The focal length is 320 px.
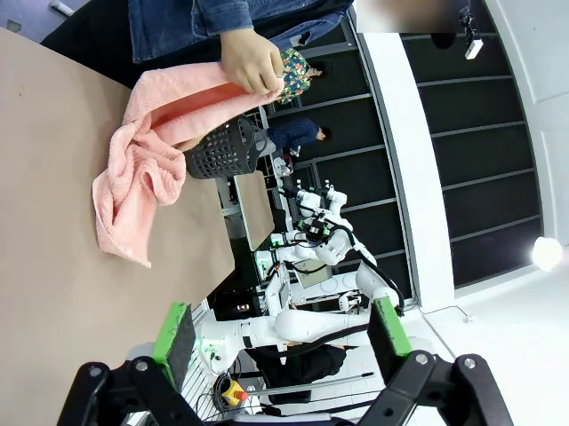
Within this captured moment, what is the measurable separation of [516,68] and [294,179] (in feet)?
12.452

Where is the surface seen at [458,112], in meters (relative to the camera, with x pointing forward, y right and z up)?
(3.841, 2.406, 1.459)

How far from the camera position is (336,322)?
1027 millimetres

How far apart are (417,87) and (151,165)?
13.966ft

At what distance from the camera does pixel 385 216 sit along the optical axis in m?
4.414

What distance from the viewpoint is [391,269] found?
4.487 m

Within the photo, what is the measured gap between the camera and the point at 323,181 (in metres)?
4.536

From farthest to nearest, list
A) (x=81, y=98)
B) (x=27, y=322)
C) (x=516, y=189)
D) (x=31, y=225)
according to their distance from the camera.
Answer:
(x=516, y=189) → (x=81, y=98) → (x=31, y=225) → (x=27, y=322)

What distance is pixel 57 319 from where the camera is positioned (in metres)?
0.361

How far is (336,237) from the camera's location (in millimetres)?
1283

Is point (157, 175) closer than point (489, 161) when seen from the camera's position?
Yes

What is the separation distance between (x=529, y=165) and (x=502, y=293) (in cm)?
192.4

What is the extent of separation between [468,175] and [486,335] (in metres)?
2.158

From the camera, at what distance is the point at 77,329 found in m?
0.396

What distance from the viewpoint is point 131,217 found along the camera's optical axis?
546 mm

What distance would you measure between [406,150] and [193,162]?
364.1cm

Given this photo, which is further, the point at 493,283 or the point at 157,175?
the point at 493,283

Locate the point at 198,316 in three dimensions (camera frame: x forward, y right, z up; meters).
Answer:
(1.139, -0.317, -0.367)

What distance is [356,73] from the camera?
4188mm

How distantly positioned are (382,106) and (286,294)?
111.12 inches

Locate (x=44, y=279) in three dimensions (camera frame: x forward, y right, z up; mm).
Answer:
(355, -332, -85)

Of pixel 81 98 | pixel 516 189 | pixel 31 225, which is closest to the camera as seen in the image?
pixel 31 225

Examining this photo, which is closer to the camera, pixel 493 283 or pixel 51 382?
pixel 51 382
